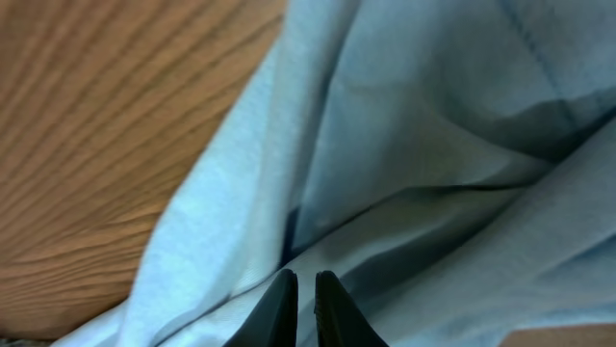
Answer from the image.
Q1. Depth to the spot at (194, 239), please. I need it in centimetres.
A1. 16.9 cm

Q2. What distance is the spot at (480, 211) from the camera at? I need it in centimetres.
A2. 11.8 cm

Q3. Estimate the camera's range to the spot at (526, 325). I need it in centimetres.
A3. 13.5 cm

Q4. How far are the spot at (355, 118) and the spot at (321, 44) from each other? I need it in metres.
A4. 0.030 m

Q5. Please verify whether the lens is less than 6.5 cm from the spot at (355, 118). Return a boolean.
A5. False

